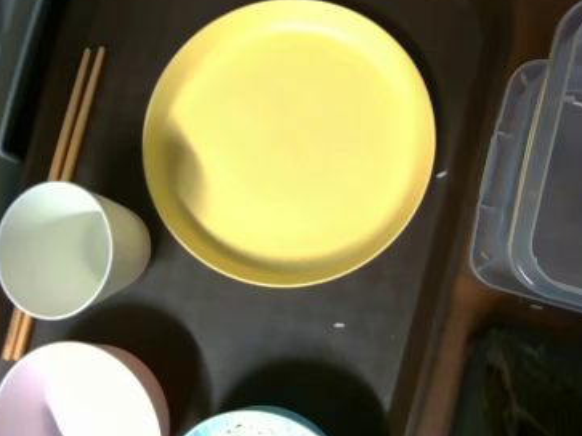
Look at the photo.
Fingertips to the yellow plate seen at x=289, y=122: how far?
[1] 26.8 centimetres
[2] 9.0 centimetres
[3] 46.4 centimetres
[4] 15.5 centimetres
1
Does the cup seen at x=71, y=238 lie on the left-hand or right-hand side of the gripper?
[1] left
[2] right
1
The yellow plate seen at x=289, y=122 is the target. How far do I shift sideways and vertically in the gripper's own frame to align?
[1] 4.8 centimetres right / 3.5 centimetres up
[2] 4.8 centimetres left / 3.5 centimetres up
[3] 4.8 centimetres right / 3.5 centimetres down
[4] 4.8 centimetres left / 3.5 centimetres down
3
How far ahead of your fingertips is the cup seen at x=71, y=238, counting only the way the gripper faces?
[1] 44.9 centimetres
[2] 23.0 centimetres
2
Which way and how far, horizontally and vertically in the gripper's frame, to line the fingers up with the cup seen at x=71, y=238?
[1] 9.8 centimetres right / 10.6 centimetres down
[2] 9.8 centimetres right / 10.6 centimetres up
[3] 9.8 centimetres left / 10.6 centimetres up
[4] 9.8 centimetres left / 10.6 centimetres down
4
